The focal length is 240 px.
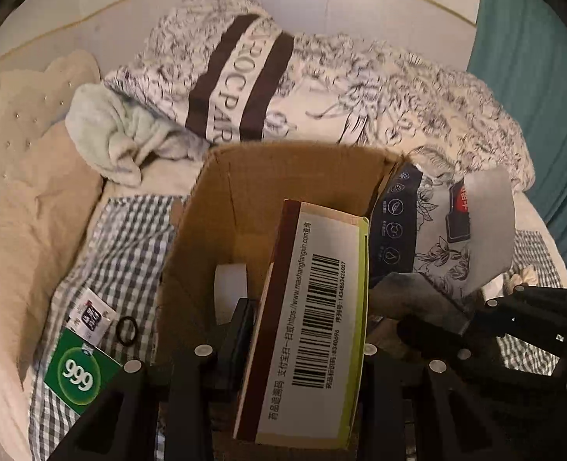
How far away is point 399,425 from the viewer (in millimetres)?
40

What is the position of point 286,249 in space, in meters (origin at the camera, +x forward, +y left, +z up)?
(0.068, -0.001, -0.005)

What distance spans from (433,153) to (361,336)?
1.512 feet

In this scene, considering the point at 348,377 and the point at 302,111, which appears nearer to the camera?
the point at 348,377

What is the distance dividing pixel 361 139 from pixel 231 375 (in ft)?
1.285

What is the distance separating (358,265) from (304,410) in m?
0.045

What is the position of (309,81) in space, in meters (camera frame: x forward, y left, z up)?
(0.339, -0.043, 0.245)

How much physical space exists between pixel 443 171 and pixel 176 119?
511 mm

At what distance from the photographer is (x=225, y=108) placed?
1.096 ft

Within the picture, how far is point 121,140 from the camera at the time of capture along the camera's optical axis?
1.226 feet

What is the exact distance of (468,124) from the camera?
0.437m

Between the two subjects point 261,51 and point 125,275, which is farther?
point 261,51

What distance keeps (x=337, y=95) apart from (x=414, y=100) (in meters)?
0.185

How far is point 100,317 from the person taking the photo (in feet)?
0.777

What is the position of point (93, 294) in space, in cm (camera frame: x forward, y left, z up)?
(25.1, 26.8, -8.5)

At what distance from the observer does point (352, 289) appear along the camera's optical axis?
6.4 centimetres

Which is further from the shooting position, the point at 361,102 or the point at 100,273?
the point at 361,102

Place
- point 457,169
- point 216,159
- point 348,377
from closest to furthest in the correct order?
point 348,377 < point 216,159 < point 457,169

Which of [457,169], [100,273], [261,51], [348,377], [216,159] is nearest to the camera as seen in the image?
[348,377]

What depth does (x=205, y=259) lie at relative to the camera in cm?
21.2

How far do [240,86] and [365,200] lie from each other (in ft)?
0.840

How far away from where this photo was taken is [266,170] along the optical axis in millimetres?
264

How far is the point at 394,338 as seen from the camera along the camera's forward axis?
0.397 ft
